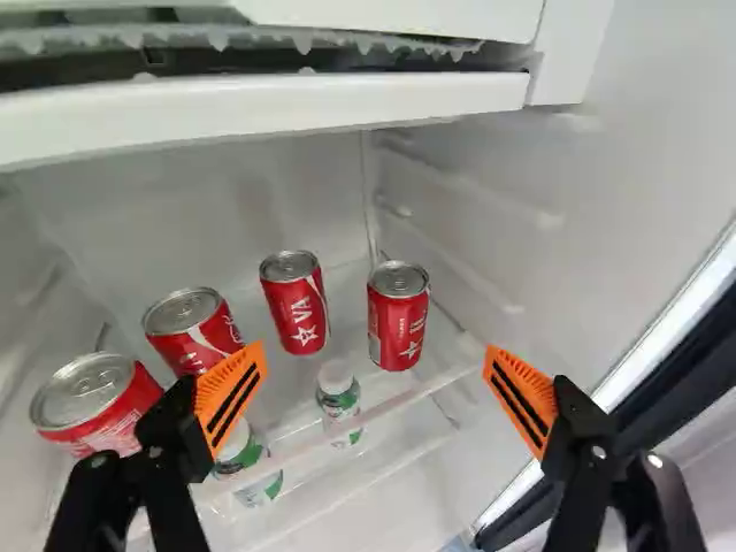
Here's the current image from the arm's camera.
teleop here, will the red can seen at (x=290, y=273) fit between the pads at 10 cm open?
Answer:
yes
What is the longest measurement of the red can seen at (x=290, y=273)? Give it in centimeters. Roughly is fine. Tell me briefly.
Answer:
Roughly 11 cm at its longest.
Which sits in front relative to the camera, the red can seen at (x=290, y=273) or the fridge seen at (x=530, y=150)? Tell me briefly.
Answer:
The fridge is in front.
